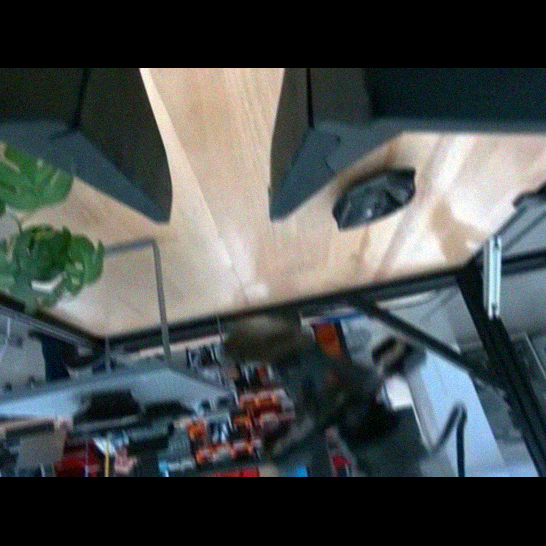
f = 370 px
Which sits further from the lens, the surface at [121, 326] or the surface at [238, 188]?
the surface at [121, 326]
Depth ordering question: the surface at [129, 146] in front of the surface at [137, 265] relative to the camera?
yep
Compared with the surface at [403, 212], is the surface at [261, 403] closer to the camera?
nope
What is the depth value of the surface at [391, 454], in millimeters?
303 mm
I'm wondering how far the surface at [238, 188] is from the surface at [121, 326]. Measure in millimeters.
427 mm
